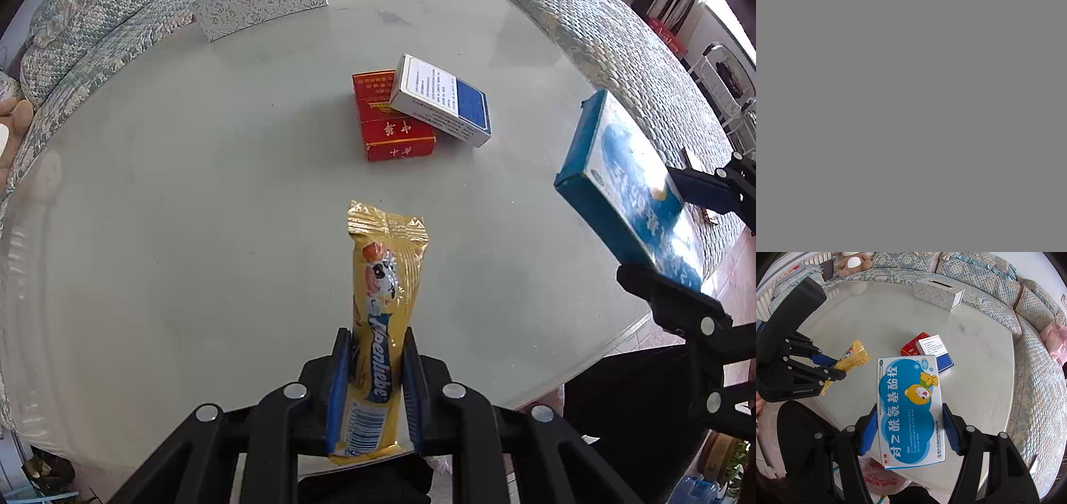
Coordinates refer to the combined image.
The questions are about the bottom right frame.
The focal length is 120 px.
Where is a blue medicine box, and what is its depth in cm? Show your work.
Position in the image: (909, 409)
Endpoints: (877, 414), (942, 409)
Apparent size = sqrt((942 - 877)^2 + (414 - 409)^2) = 65 px
Actual size: about 5.9 cm
Distance = focal length * actual size / apparent size = 120 * 5.9 / 65 = 10.9 cm
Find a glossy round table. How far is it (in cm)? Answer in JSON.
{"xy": [979, 372], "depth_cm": 28.6}
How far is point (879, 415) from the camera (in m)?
0.100
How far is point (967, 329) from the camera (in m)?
0.366
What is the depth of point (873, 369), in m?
0.276
